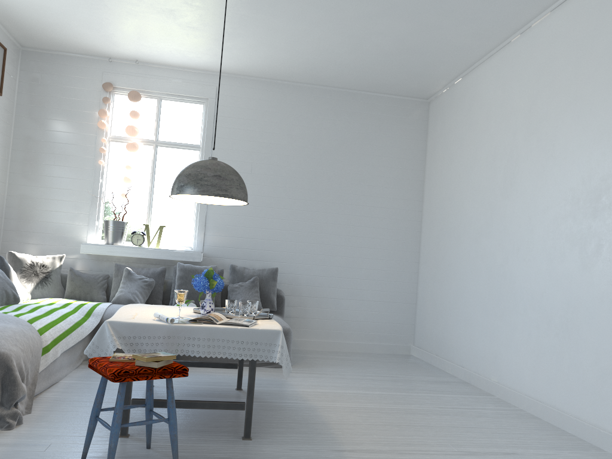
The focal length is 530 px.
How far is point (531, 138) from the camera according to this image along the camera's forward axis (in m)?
5.04

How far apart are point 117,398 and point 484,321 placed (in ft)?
13.4

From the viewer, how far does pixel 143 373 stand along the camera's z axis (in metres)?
2.71

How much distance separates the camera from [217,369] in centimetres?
555

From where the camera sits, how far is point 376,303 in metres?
7.49

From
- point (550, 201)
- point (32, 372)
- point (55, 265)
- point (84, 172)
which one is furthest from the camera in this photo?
point (84, 172)

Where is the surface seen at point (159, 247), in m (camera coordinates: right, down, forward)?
(-1.92, 0.10, 6.94)

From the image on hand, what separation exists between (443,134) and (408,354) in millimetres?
3083

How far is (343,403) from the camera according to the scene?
4531 millimetres

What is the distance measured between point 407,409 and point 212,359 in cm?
224

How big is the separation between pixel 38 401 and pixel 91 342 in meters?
1.02

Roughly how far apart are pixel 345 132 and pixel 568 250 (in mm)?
3869

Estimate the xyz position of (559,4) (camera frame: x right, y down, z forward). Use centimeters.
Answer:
(227, -211, 476)

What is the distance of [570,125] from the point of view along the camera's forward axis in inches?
176

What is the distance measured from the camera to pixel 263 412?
408cm

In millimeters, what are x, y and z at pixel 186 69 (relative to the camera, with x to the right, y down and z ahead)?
(-1617, -2295, 7149)

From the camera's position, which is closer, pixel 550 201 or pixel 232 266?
pixel 550 201

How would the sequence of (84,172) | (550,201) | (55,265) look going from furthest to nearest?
(84,172) → (55,265) → (550,201)

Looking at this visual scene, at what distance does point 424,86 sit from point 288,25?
2.38 metres

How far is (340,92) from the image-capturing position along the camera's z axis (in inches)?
296

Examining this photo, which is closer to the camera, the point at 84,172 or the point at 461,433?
the point at 461,433

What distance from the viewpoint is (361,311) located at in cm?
745

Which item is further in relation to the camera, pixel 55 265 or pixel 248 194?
pixel 248 194
